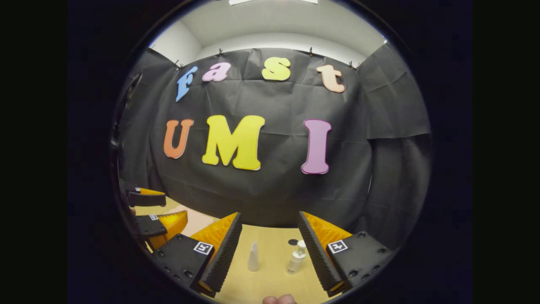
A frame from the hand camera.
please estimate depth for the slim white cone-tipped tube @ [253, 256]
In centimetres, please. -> The depth is 31.9 cm.
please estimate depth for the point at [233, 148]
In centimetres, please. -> The depth is 74.1 cm.
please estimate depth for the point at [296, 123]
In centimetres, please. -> The depth is 70.4 cm.
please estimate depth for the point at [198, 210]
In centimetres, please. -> The depth is 81.1 cm.
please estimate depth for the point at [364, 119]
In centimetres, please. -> The depth is 73.9 cm.
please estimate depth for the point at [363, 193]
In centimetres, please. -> The depth is 73.7 cm.
